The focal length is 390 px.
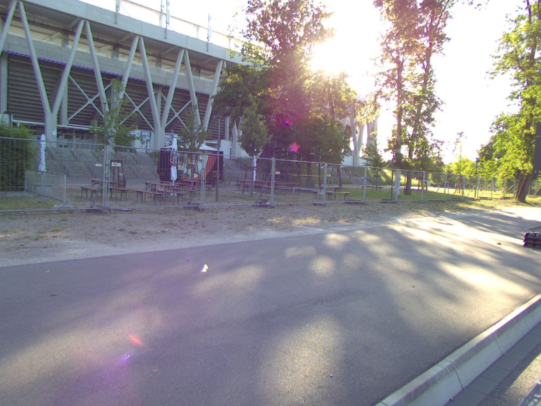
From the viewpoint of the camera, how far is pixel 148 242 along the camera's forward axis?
7.37 metres

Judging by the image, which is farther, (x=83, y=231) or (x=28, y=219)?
(x=28, y=219)

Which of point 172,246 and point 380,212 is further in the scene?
point 380,212

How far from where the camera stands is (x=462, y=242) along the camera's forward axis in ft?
31.8

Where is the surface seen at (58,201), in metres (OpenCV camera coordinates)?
(-7.60, -0.03, 13.35)

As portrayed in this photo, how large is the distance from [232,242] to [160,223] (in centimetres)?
279

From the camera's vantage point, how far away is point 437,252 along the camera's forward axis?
8.15 meters

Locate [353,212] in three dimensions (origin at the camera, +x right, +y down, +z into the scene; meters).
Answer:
(3.20, 0.33, 15.63)

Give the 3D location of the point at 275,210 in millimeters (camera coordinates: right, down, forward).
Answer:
(166, 273, 14436)

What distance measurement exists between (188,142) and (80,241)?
66.0ft

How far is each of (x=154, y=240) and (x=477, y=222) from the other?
12138 millimetres

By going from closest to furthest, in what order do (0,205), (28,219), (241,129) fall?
(28,219) → (0,205) → (241,129)

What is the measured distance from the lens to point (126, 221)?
31.9 feet

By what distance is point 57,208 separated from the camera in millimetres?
11297

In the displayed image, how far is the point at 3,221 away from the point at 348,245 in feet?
25.3

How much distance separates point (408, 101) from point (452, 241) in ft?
81.5

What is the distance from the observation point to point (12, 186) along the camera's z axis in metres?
14.4

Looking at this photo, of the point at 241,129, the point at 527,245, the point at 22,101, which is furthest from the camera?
the point at 22,101

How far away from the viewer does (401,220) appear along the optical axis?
1403cm

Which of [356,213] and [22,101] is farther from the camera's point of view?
[22,101]

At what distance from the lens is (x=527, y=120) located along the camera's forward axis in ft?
115

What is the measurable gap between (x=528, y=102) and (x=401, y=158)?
11.8 m

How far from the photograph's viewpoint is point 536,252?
882 centimetres
